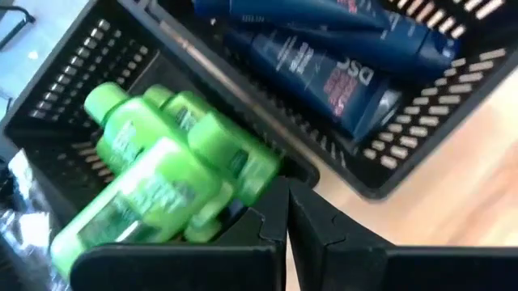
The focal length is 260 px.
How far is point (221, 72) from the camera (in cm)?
13.0
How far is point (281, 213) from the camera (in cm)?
7.4
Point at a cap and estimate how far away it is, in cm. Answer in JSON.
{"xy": [108, 95], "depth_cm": 14.5}
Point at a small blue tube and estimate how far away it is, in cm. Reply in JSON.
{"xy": [322, 14], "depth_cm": 13.5}
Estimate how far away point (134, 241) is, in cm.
11.5
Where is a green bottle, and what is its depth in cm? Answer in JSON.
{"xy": [146, 206], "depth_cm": 11.4}
